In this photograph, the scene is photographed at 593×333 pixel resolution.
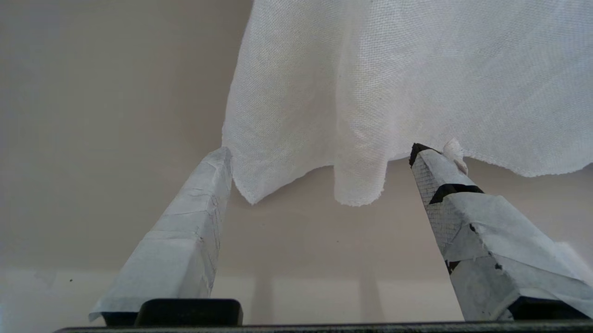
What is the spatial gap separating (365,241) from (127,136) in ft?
0.661

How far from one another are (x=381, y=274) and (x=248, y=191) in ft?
0.375

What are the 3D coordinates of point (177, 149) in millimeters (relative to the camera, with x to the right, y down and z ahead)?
(-94, -15, 233)

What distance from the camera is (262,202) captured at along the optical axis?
0.226 metres

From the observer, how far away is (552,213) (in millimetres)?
219

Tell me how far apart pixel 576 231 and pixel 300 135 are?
0.215 metres

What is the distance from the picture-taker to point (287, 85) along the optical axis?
0.512 ft

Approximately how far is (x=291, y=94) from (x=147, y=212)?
15.1cm

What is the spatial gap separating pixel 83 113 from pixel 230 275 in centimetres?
17.3

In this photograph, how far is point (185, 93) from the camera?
23.4 cm

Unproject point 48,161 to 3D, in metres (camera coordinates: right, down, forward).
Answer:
(-0.196, -0.005, 0.232)

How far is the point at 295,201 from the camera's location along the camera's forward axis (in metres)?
0.225

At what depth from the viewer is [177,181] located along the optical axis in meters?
0.228

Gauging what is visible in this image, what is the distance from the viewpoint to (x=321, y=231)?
0.730 feet

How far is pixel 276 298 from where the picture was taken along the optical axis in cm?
21.7

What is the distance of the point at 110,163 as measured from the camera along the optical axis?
0.232 metres

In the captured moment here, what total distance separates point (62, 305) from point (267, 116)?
21.3 cm

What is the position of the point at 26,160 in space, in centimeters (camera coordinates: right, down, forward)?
(-21.3, -0.6, 23.2)
